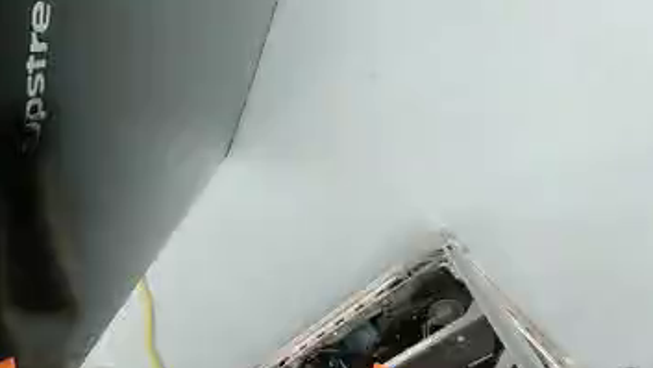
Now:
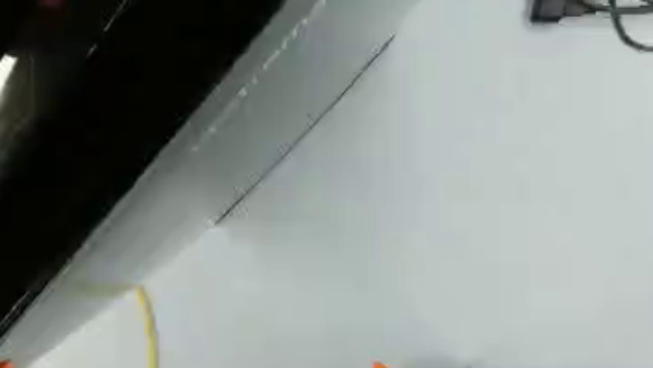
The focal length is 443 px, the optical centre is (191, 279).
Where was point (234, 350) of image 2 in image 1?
[214, 255]
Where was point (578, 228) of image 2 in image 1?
[552, 59]
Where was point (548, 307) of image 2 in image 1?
[527, 154]
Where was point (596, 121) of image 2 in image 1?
out of view
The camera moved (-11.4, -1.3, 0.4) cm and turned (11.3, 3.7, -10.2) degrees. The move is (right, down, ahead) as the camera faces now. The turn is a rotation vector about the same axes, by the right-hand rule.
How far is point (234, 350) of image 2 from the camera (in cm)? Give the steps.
Match in image 1: (214, 255)
Lens distortion: small
Without the rotation = (214, 255) rotated by (-11.3, -3.7, 10.2) degrees = (182, 344)
Parallax in x = 182 - 234 = -52 px
Pixels from centre = 182 - 191 = -9 px
Depth = (focal length · move right - pixels from centre · move ahead) / parallax = (443 · (-11.4) - (-9) · 0.4) / (-52) = (-5050.2 - (-3.6)) / (-52) = -5046.6 / (-52) = 97.1 cm
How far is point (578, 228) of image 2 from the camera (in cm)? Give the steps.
Match in image 1: (552, 59)
Lens distortion: too large to triangulate
Depth ≈ 77.3 cm
